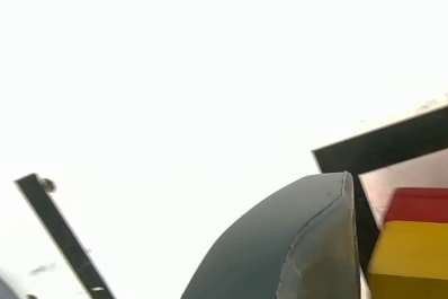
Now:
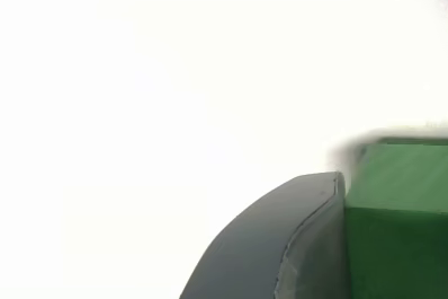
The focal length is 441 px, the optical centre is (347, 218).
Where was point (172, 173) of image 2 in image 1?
out of view
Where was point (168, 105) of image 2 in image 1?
out of view
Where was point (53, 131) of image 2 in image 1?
out of view
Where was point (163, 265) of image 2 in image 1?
out of view
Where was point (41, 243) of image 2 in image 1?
out of view
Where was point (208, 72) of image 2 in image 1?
out of view
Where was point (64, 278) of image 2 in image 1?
out of view
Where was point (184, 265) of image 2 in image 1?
out of view
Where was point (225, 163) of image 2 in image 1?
out of view
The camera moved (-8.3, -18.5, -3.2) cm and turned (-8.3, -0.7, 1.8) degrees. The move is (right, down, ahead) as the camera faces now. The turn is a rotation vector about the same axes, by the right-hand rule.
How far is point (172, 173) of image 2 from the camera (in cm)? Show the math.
Same point in image 1: out of view, so can't triangulate
Depth ~ 18.3 cm
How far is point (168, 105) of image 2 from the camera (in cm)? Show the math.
Same point in image 1: out of view, so can't triangulate
Depth ~ 16.6 cm
